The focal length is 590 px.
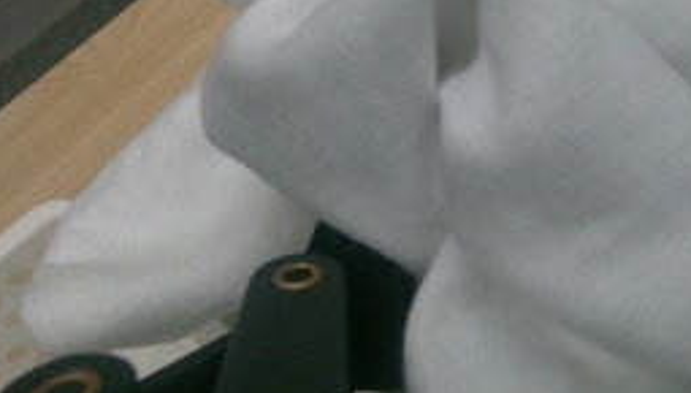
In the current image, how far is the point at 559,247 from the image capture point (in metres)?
0.062

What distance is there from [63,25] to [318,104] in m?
1.492

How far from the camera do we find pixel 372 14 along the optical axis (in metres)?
0.065

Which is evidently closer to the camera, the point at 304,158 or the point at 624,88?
the point at 624,88

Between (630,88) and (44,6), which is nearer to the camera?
(630,88)

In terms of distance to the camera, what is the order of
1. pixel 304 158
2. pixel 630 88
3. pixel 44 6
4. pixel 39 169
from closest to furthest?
pixel 630 88 < pixel 304 158 < pixel 39 169 < pixel 44 6

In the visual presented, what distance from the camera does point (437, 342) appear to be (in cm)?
7.1

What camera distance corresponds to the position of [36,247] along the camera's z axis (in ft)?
0.867

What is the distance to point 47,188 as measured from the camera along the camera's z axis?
37.9 cm

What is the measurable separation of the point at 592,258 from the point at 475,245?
0.045 feet

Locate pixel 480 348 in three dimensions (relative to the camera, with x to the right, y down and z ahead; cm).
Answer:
(1.6, 1.8, 7.0)

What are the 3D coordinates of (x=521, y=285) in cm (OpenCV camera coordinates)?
(2.0, 1.0, 6.5)

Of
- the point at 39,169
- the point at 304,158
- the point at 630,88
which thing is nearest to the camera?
the point at 630,88

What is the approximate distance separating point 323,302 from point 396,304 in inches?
0.50

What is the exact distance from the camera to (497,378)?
0.068 m

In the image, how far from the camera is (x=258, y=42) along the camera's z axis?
0.249 ft

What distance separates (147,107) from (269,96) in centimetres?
33.5

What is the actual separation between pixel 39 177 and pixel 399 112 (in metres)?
0.367

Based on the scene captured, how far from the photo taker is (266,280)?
0.079 m

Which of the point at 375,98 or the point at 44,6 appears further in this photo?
the point at 44,6

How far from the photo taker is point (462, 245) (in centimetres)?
7.1

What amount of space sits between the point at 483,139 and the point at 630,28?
2.0cm

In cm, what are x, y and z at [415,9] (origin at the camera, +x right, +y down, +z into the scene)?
(0.8, -2.1, 6.3)
